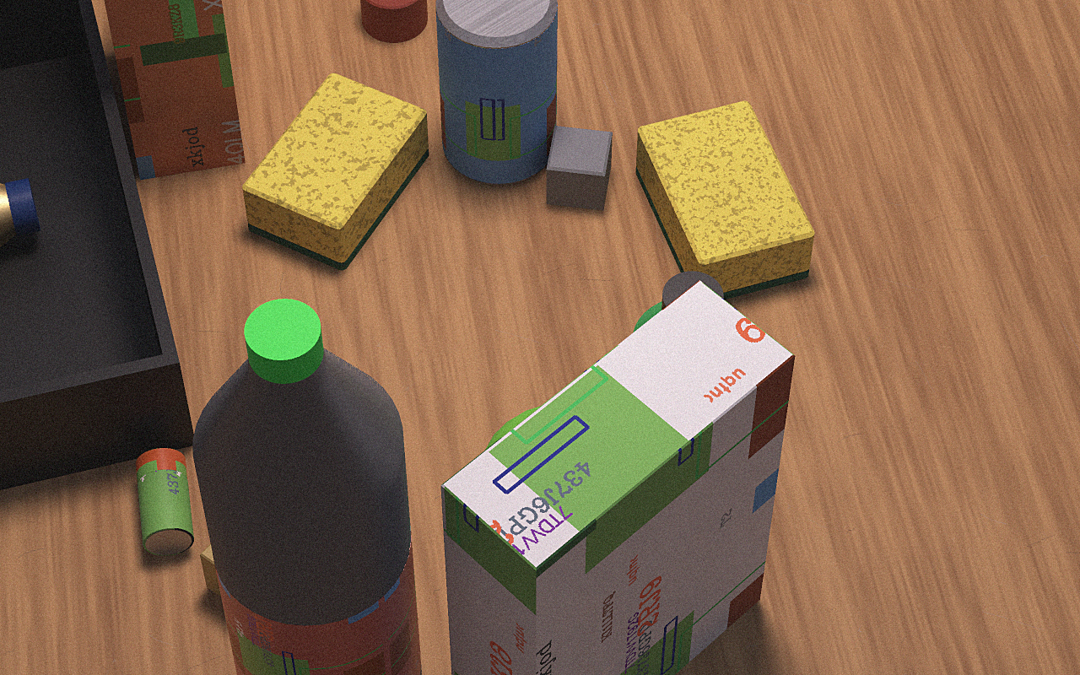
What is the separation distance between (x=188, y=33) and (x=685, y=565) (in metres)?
0.417

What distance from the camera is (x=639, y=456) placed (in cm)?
105.0

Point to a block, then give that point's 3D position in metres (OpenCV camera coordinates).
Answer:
(579, 168), at (0.022, -0.095, 1.380)

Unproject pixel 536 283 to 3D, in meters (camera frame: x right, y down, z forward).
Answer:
(-0.002, -0.030, 1.373)

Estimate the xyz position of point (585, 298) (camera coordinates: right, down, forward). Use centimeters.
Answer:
(2.5, -2.2, 136.7)

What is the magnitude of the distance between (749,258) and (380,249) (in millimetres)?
209

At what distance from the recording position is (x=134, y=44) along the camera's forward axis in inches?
52.30

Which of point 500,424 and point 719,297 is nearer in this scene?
point 719,297

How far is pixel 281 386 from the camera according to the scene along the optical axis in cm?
97.3

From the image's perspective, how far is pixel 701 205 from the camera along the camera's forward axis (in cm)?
135.5

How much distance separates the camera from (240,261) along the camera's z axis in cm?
138.2

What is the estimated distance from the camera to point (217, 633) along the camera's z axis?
4.074 ft

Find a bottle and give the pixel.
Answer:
(308, 508)

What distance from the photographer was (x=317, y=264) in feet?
4.531

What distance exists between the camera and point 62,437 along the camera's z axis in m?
1.271

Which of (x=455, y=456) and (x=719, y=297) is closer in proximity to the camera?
(x=719, y=297)

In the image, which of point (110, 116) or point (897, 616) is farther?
point (110, 116)

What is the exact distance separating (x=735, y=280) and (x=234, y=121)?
0.297m

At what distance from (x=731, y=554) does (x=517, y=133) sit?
311 millimetres
